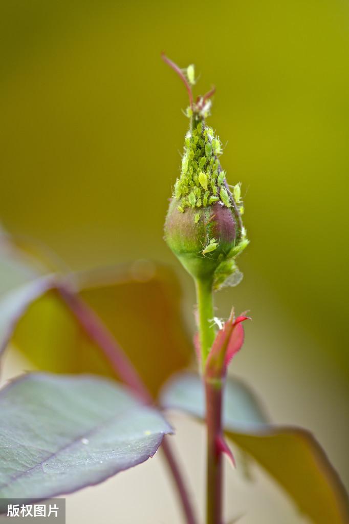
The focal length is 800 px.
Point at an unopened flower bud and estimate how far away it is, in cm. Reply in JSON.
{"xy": [203, 202], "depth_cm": 10.0}
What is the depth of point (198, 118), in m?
0.10
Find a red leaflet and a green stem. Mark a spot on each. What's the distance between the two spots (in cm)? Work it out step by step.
Red leaflet: pixel (225, 346), depth ≈ 11.0 cm
Green stem: pixel (205, 315), depth ≈ 10.9 cm
Offset across the image ≈ 0.5 cm
Depth offset = 11.0 - 10.9 = 0.1 cm
Distance = √(offset across the image² + depth offset²) = √(0.5² + 0.1²) = 0.5 cm
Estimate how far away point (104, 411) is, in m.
0.13
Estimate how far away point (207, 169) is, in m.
0.10
